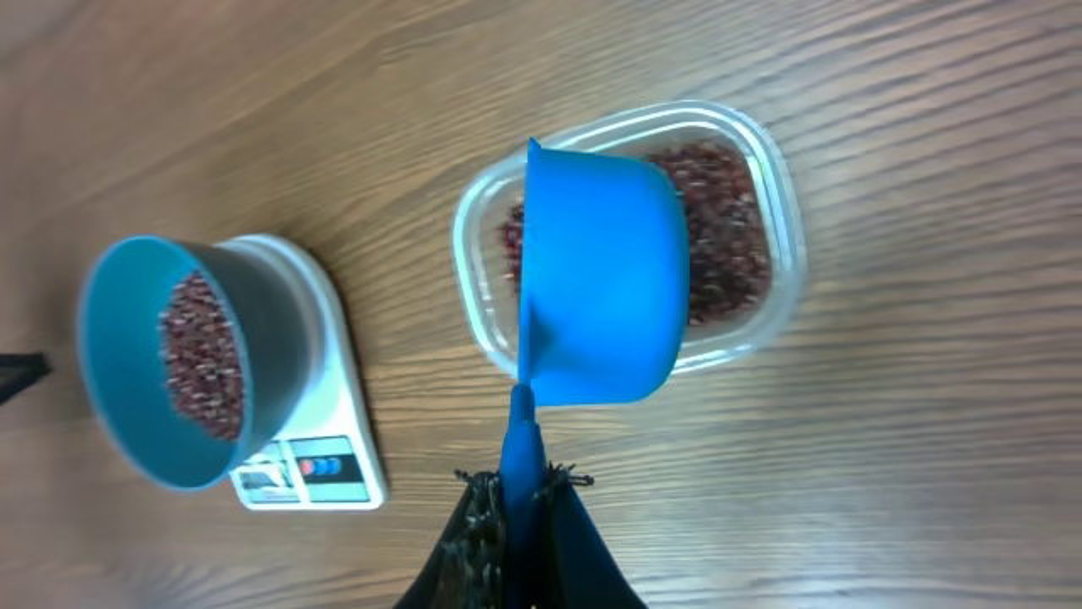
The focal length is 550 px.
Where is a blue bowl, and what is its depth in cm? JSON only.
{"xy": [178, 455], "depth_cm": 38.4}
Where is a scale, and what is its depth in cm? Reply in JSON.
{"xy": [313, 471], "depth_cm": 42.6}
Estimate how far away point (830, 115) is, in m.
0.27
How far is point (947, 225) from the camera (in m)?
0.26
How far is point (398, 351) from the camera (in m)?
0.40
